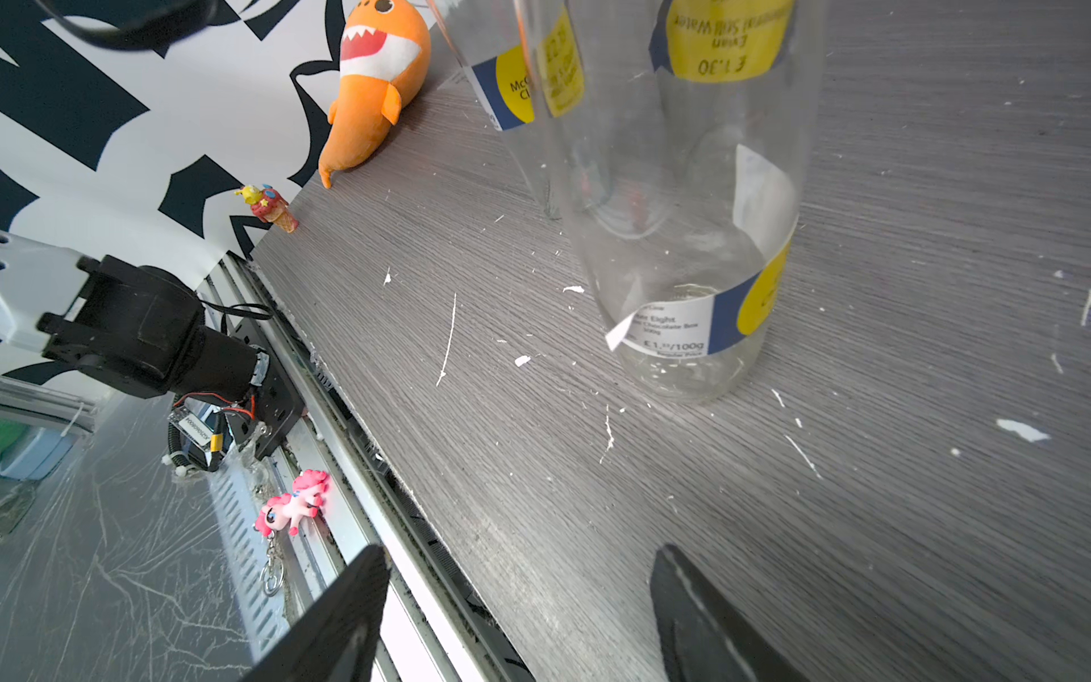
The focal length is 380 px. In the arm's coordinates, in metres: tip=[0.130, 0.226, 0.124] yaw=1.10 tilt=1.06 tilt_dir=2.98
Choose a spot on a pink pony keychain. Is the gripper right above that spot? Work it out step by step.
Pink pony keychain: pixel (286, 507)
Where the gripper would land: (637, 569)
Gap right in the picture ≈ -0.252 m
Gap up in the picture ≈ 0.037 m
Picture right, in the arm's axes = (cos(yaw), sin(yaw)) = (cos(1.10), sin(1.10)) = (0.454, 0.891)
Picture up, in the arm's axes = (-sin(yaw), cos(yaw)) = (-0.891, 0.454)
Move = gap right × picture right + gap up × picture up = -0.252 × (0.454, 0.891) + 0.037 × (-0.891, 0.454) = (-0.147, -0.208) m
Goal = tip + move = (0.130, 0.226) + (-0.147, -0.208) = (-0.017, 0.018) m
Distance to move = √((-0.147)² + (-0.208)²) = 0.255 m
Lined up (within 0.02 m)? 0.255 ≥ 0.02, so no
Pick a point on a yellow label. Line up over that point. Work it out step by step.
Yellow label: pixel (759, 302)
Where the gripper would land: (637, 569)
Gap right in the picture ≈ 0.070 m
Gap up in the picture ≈ 0.074 m
Picture right, in the arm's axes = (cos(yaw), sin(yaw)) = (cos(1.10), sin(1.10)) = (0.454, 0.891)
Picture up, in the arm's axes = (-sin(yaw), cos(yaw)) = (-0.891, 0.454)
Move = gap right × picture right + gap up × picture up = 0.070 × (0.454, 0.891) + 0.074 × (-0.891, 0.454) = (-0.034, 0.096) m
Goal = tip + move = (0.130, 0.226) + (-0.034, 0.096) = (0.096, 0.322) m
Distance to move = √((-0.034)² + 0.096²) = 0.102 m
Already lined up (within 0.02 m)? 0.102 ≥ 0.02, so no
